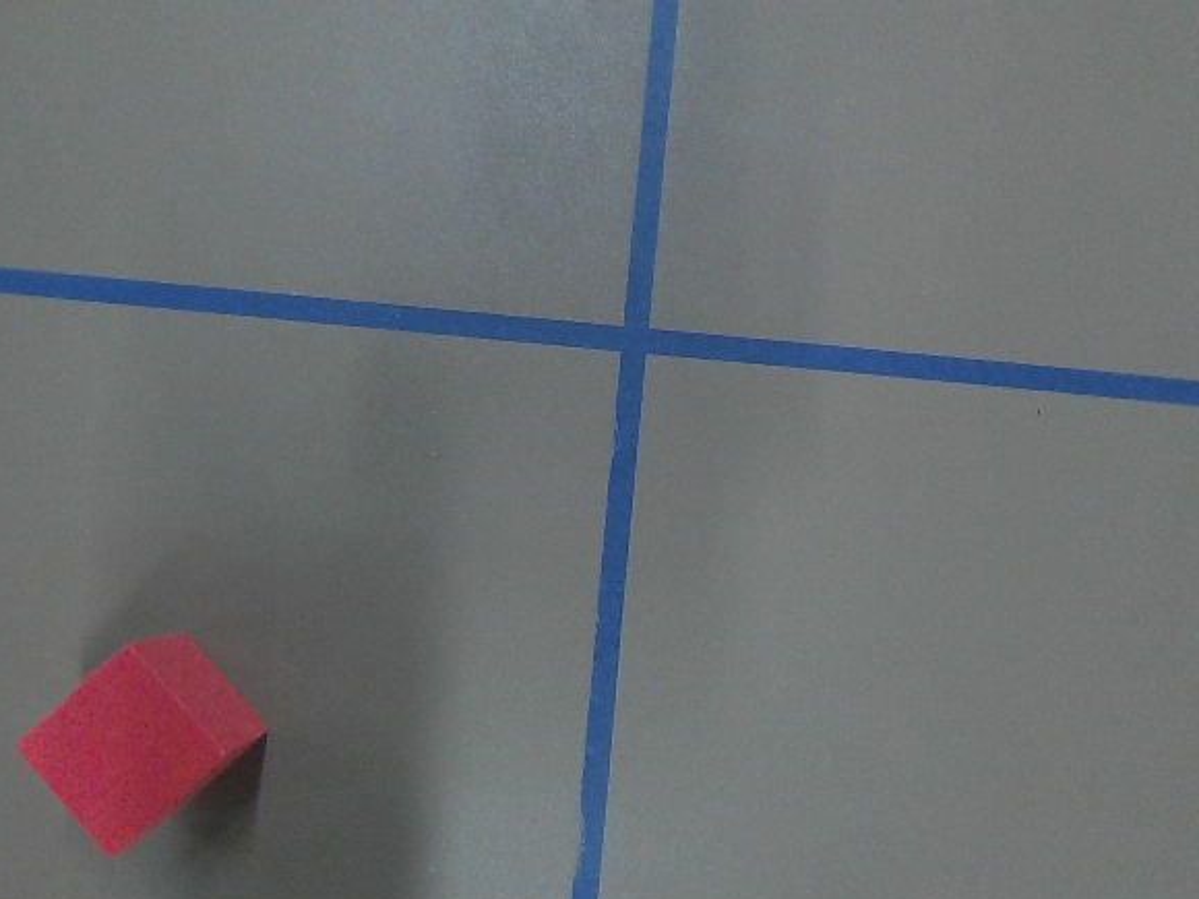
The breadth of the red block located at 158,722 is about 6.6 cm.
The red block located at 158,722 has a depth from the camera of 31.0 cm.
